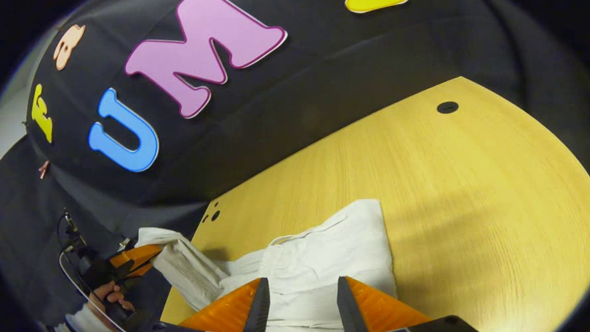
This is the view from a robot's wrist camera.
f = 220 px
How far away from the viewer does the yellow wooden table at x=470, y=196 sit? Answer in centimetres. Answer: I'd say 21.4 cm.
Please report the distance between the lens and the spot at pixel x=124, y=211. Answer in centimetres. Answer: About 75.0 cm from the camera.
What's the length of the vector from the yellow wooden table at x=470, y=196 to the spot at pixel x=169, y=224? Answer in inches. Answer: About 41.8 in apart.
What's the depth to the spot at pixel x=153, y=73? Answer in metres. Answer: The depth is 0.413 m.
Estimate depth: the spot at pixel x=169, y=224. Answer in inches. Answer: Somewhere near 32.9 in.
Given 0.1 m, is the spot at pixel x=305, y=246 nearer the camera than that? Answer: No.
